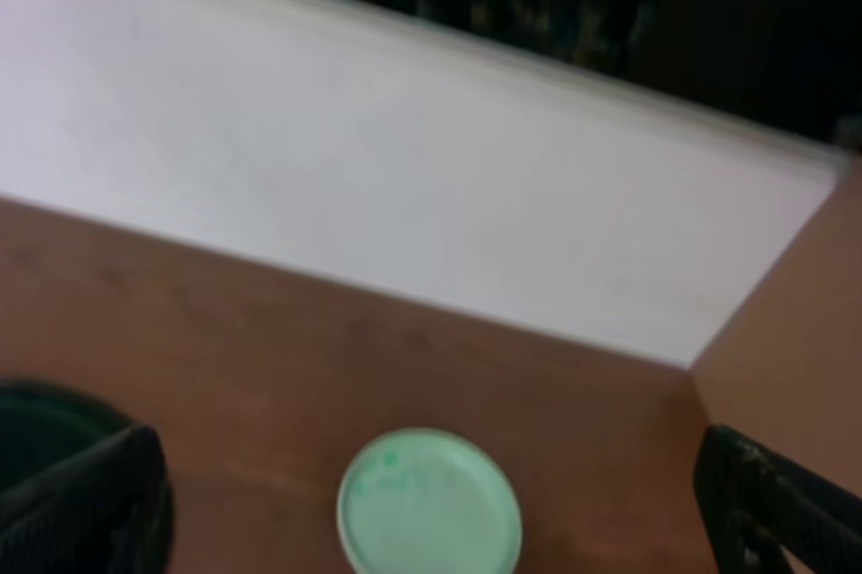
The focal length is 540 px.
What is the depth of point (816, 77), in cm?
63.1
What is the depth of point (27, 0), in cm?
62.6
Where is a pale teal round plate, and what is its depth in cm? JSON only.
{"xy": [428, 505], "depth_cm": 56.7}
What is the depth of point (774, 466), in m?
0.080
